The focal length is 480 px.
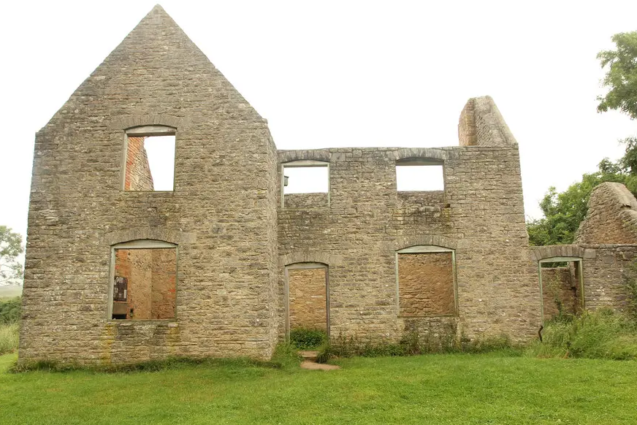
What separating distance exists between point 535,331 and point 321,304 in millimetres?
8206

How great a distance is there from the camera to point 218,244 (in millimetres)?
10741

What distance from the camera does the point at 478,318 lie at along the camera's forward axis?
11.7 meters

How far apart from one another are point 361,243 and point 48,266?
7.17 m

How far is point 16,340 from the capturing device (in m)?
15.1

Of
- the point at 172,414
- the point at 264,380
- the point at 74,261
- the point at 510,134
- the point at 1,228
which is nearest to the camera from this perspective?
the point at 172,414

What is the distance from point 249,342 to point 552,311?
9.04 metres

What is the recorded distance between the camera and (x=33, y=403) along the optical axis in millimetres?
7816

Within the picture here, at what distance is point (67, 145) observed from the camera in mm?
11279

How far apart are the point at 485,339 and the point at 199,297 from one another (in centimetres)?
687

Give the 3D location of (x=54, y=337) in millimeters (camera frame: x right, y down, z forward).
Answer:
(-5645, 2668, 10479)

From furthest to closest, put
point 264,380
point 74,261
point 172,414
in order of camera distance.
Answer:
point 74,261, point 264,380, point 172,414

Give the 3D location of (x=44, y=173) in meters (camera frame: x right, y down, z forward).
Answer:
(-6.20, -0.89, 11.15)

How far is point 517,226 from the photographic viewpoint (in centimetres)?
1215

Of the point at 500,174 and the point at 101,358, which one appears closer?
the point at 101,358

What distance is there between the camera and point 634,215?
42.8ft

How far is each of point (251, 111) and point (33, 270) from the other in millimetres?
5928

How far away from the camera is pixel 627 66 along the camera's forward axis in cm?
1788

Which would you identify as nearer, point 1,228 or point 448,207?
point 448,207

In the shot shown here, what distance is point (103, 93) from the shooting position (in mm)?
11511

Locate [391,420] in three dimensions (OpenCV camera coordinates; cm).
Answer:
(99, 283, 650)

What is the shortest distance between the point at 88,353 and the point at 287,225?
5.31 m

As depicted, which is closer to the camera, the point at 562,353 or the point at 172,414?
the point at 172,414
